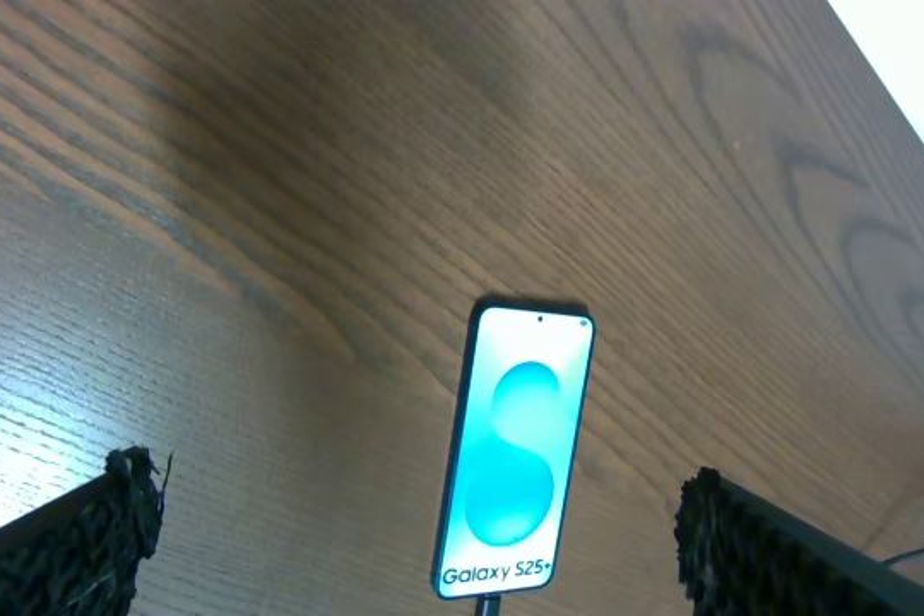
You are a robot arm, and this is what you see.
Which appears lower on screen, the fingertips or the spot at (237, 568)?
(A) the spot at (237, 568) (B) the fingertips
A
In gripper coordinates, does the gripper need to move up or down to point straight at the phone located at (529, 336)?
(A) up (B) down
B
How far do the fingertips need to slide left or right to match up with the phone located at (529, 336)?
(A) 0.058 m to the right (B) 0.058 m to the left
A
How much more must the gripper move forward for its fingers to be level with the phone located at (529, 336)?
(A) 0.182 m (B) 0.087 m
A
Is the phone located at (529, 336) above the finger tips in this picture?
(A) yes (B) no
A
